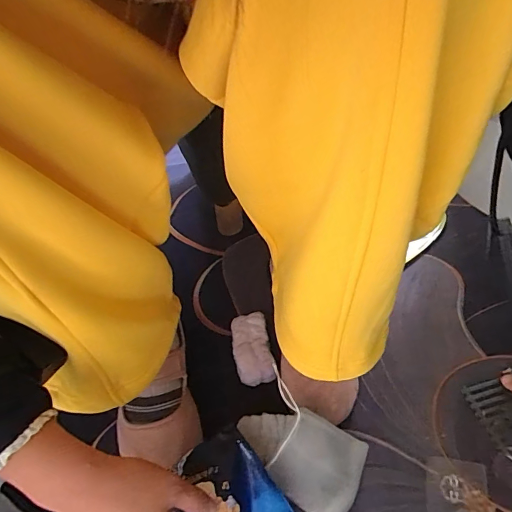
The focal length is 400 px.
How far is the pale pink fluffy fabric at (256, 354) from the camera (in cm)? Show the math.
Edge pixels: (242, 315), (258, 385)
Actual size ≈ 9.3 cm
Size in the image = √((258 - 242)² + (385 - 315)²) = 72 px
Depth = focal length × actual size / size in the image = 400 × 9.3 / 72 = 51.7 cm
